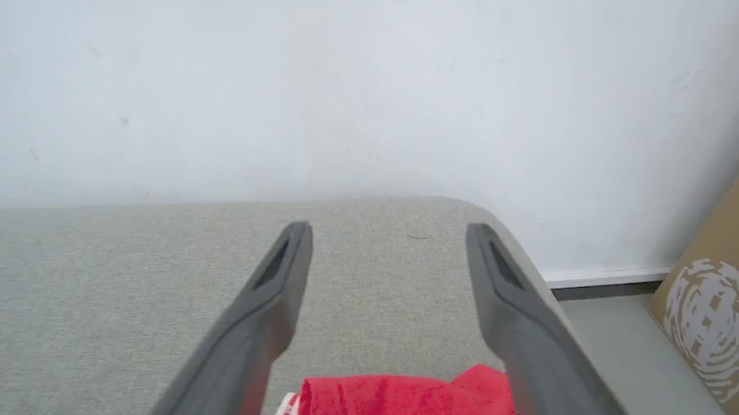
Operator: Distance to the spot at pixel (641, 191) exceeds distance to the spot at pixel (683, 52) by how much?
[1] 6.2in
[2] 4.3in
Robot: 1
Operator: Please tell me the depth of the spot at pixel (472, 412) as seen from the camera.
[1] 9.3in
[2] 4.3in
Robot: 1
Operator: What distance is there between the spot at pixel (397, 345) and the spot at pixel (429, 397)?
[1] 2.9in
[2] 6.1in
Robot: 1
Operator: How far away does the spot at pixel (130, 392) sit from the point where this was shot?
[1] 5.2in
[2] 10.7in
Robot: 2
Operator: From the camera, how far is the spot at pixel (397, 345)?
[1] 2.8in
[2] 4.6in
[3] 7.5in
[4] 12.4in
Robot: 4
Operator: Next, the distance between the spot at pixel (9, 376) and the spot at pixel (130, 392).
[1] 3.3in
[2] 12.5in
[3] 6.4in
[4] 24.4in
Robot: 1
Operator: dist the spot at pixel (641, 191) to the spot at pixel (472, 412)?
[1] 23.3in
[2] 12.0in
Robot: 1
